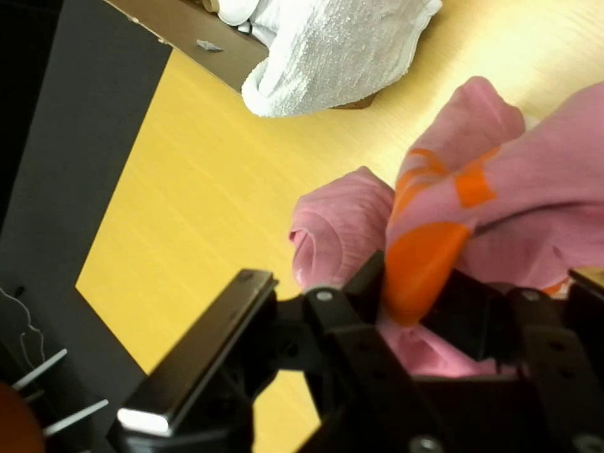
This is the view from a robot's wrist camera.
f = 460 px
camera-nearest of point (12, 377) and point (33, 428) = Point (33, 428).
further back: point (424, 50) or point (135, 48) = Point (135, 48).
range point (48, 21) to point (111, 83) = 0.52 m.
closer to viewer point (111, 83) vs point (203, 108) = Point (203, 108).
point (48, 21) depth = 2.46 m.
3D dist point (135, 48) to point (33, 428) = 2.00 m.
